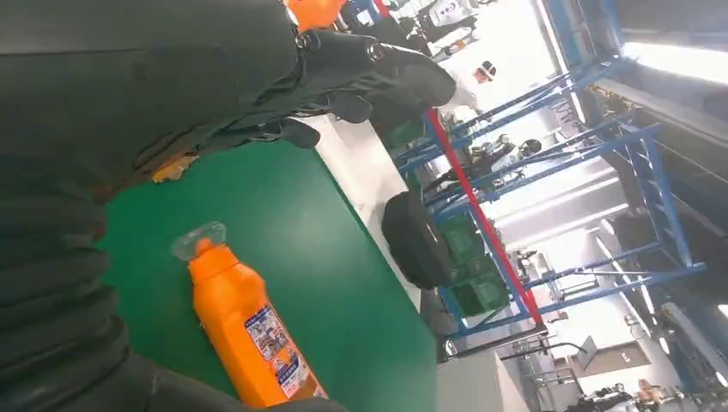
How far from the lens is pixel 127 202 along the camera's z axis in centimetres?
37.5

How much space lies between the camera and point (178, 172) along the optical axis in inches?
17.55

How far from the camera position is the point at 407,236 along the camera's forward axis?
0.978 meters

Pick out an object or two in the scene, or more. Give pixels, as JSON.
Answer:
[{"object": "bottle", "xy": [250, 336]}]
